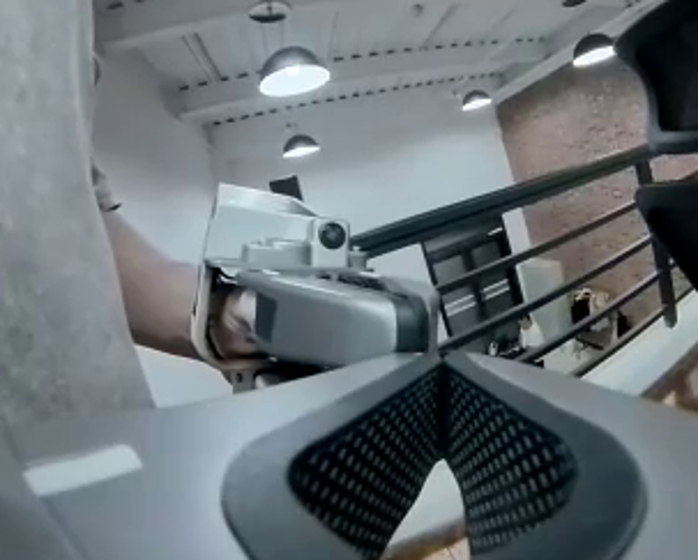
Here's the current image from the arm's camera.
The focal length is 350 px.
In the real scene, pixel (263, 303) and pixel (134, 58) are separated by 399 centimeters, point to point.
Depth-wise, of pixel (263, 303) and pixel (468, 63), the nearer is pixel (263, 303).
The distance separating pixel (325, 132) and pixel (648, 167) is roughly 540 centimeters.
